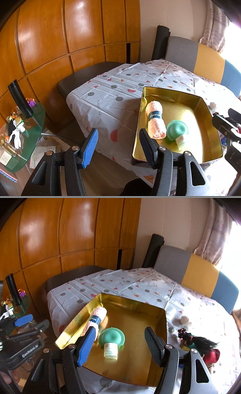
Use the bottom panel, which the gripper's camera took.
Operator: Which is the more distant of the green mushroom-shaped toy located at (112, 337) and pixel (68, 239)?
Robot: pixel (68, 239)
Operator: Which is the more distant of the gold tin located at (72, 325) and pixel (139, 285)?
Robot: pixel (139, 285)
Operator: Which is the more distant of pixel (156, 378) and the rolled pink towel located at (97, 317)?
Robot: the rolled pink towel located at (97, 317)
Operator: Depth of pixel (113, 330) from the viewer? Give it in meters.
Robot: around 0.265 m
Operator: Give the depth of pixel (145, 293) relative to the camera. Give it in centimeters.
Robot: around 51.3 cm
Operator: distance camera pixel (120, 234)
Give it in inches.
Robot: around 38.8 in
